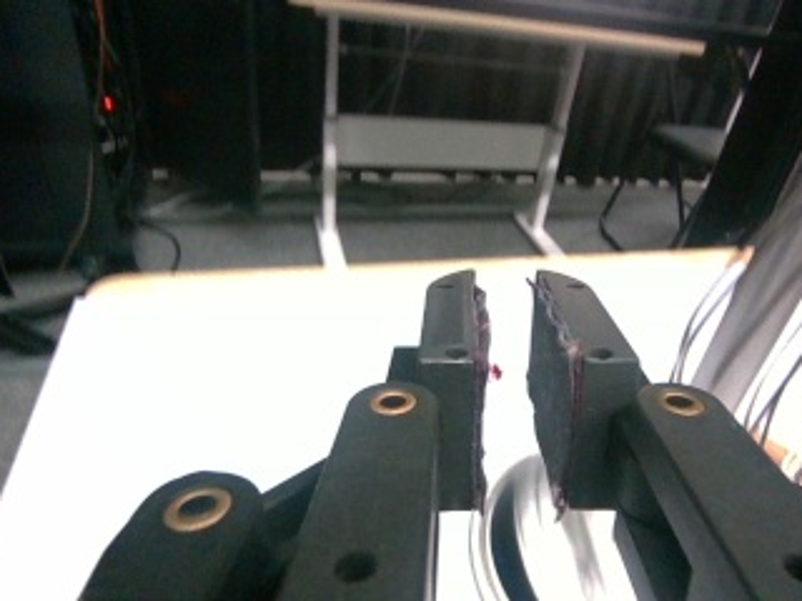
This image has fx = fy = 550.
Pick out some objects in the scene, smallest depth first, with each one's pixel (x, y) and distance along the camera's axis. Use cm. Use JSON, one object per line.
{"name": "white desk", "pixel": [347, 141], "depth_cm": 159.0}
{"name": "black chair", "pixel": [713, 78], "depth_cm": 207.3}

